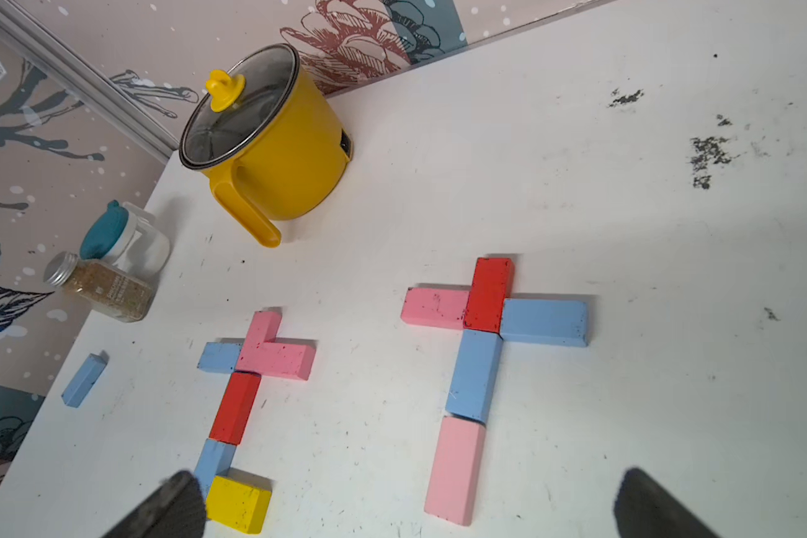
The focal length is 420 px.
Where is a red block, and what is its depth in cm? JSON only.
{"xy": [488, 293], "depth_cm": 33.8}
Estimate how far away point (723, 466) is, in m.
0.236
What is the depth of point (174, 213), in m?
0.686
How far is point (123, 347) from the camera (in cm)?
57.2
